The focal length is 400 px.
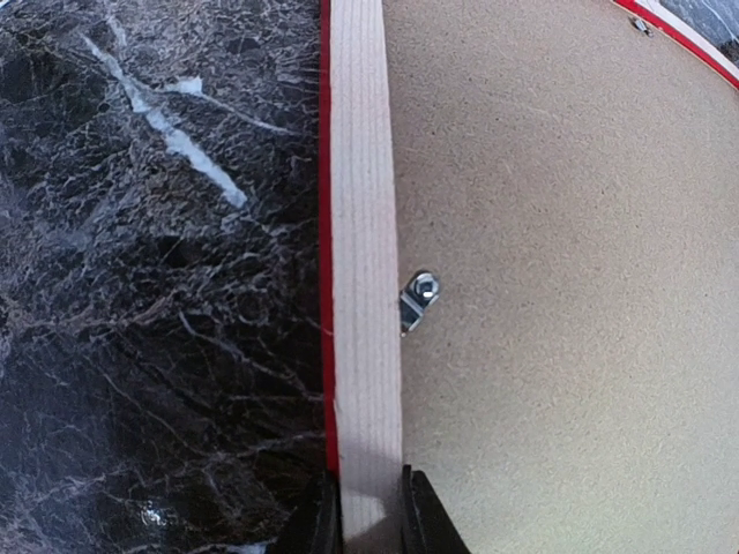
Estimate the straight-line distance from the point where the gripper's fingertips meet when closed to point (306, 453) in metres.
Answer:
0.02

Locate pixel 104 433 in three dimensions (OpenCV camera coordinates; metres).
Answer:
(-0.070, 0.043, 0.088)

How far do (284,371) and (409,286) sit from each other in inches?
1.57

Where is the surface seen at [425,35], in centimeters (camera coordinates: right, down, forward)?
(2.2, -8.1, 11.3)

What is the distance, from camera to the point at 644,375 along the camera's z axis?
121 millimetres

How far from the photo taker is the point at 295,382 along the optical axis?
10.3 cm

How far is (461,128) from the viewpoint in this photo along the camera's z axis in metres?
0.11

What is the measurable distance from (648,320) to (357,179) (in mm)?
123

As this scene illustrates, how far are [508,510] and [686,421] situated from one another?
102 mm

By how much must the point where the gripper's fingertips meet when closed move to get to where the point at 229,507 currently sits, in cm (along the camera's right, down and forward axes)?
(-3.9, 1.1, 0.3)

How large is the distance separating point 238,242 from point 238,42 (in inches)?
2.56

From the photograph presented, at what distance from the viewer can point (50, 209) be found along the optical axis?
88 mm

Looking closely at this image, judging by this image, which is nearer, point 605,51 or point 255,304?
point 255,304

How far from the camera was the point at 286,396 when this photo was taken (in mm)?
102

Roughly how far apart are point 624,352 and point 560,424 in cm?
3.8

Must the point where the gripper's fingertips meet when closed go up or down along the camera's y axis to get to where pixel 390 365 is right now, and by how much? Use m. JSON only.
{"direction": "up", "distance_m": 0.035}

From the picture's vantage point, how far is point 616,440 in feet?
0.38

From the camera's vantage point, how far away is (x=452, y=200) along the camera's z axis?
109mm

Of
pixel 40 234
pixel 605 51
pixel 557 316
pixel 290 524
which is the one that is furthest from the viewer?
pixel 605 51

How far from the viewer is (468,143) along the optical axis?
0.11 m

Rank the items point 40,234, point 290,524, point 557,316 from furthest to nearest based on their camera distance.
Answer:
1. point 557,316
2. point 40,234
3. point 290,524

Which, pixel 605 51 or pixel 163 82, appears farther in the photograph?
pixel 605 51

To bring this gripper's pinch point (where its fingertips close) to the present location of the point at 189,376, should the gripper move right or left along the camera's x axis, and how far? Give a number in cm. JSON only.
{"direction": "left", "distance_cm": 4.7}

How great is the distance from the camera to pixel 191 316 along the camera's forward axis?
9.7 centimetres

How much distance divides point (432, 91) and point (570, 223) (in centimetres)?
6.2

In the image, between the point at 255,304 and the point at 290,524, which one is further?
the point at 255,304

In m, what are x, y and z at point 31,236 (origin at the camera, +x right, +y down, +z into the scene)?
(-0.094, -0.012, 0.086)
